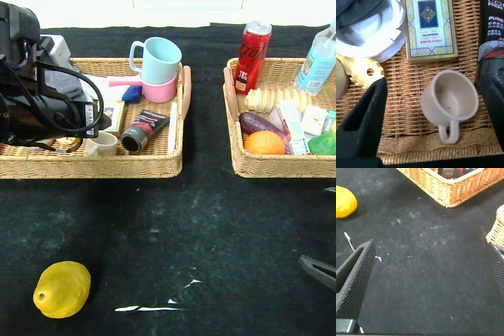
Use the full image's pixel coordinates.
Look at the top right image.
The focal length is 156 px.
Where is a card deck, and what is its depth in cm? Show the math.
Position in the image: (429, 29)
Edges: (405, 31), (454, 27)
Size in the image = sqrt((454 - 405)**2 + (31 - 27)**2) = 49 px
Physical size ~ 6.1 cm
Depth = focal length * physical size / size in the image = 156 * 6.1 / 49 = 19.4 cm
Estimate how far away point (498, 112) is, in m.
0.092
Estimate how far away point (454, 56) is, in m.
0.188
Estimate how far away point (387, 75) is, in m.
0.209
